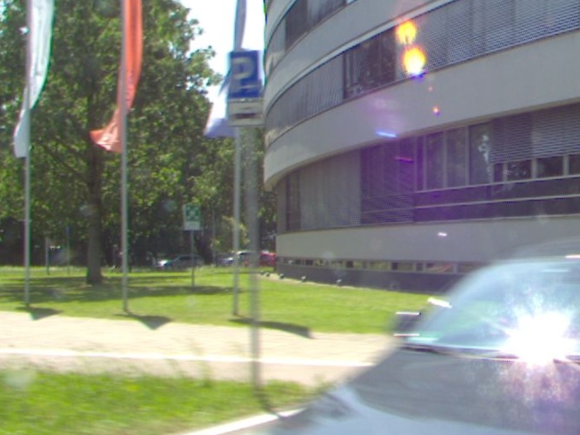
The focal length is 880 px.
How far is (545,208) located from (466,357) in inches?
757

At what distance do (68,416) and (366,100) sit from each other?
23.1 m

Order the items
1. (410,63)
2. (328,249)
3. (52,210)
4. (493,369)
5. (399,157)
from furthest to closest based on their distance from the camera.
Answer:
(52,210) > (328,249) > (399,157) > (410,63) > (493,369)

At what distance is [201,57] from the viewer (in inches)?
1147

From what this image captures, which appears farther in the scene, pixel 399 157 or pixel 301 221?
pixel 301 221

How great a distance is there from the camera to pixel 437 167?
2732 cm

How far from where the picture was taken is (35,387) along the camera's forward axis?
7838 mm

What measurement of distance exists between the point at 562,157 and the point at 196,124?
14.2 m

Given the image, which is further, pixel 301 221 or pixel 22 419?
pixel 301 221

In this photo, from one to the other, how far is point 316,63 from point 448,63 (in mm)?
10420

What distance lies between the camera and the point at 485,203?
79.6 feet

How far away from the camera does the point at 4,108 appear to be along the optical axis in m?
28.2

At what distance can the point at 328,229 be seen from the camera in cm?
3543

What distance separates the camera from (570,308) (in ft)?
15.6

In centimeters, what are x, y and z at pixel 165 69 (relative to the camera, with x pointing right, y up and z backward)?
(-362, 435, -2857)

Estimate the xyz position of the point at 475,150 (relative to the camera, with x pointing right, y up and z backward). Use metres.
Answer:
(5.44, 1.89, -25.35)

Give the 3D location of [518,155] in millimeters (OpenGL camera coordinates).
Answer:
(6119, 1622, -23044)

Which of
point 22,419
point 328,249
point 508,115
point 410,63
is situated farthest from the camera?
point 328,249

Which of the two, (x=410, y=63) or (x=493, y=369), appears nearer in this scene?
(x=493, y=369)

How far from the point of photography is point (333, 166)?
34872 millimetres

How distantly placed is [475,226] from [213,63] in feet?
39.2

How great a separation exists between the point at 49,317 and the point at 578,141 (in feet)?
40.6

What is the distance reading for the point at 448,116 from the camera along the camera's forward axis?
24742 mm
